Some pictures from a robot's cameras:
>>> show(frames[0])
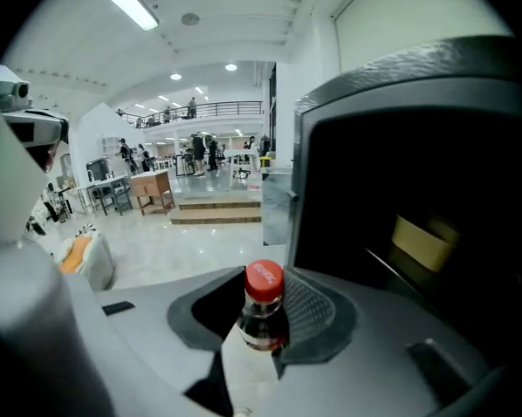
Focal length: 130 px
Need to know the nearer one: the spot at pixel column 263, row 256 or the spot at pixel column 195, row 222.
The nearer one is the spot at pixel column 263, row 256.
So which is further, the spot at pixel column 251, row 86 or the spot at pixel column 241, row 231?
My answer is the spot at pixel column 251, row 86.
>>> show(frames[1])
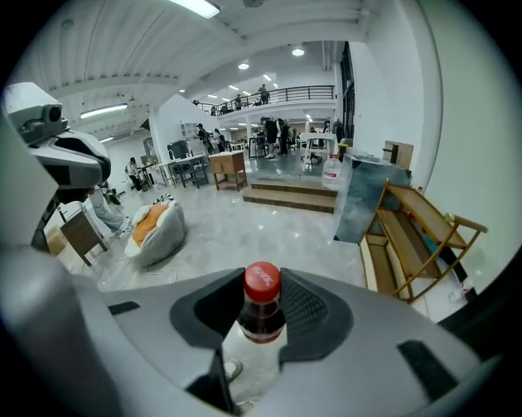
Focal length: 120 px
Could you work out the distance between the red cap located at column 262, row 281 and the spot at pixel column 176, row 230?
1.49 m
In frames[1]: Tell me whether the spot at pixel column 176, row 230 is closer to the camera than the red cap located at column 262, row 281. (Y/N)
N
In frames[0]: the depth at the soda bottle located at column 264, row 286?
About 0.09 m.
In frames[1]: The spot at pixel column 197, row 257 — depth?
It's about 1.19 m away.
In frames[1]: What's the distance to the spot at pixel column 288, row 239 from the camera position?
About 1.29 m.
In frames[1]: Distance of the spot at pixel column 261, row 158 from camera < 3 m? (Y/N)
N
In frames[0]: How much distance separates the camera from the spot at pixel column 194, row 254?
Its depth is about 1.35 m.
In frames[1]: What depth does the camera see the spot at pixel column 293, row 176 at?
Roughly 2.31 m from the viewpoint.
